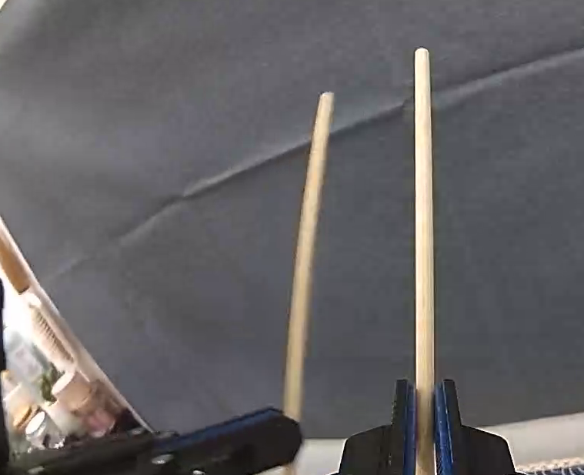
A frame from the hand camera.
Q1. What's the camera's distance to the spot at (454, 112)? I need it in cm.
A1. 27.9 centimeters.

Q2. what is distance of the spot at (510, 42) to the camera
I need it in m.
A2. 0.243 meters.

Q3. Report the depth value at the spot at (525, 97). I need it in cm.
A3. 25.4 centimeters.

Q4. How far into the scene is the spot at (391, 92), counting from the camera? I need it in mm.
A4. 292 millimeters.

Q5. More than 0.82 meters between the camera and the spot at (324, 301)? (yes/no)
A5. No.

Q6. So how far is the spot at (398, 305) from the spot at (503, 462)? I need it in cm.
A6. 29.6 centimeters.

